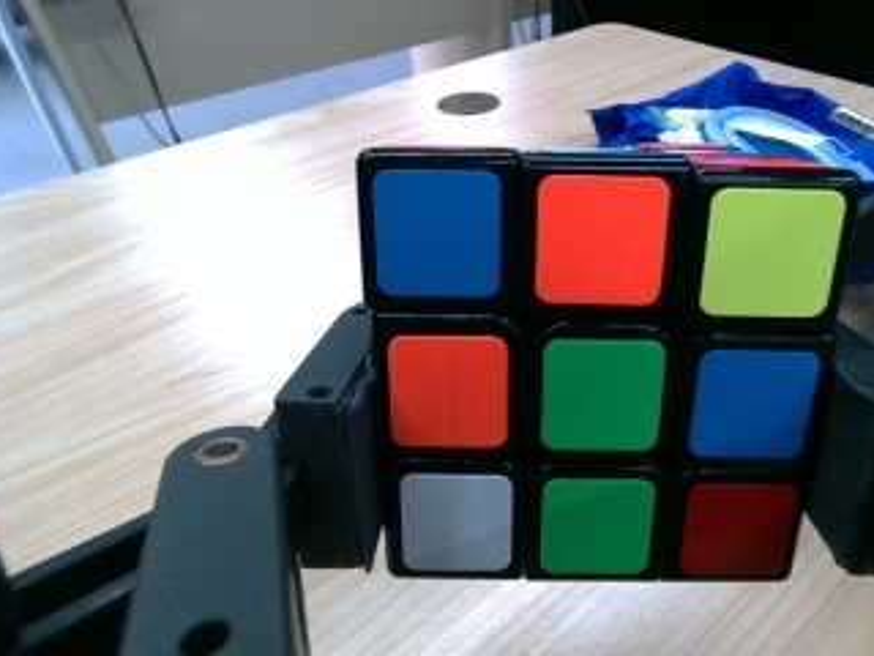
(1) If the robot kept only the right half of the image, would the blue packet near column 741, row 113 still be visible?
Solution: yes
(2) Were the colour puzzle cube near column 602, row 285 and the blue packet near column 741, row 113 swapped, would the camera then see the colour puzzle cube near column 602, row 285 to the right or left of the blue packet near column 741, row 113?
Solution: right
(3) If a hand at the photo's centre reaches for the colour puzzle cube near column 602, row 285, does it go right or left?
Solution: right
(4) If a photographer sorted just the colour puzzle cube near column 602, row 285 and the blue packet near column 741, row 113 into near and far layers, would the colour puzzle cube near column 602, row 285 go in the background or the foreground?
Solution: the foreground
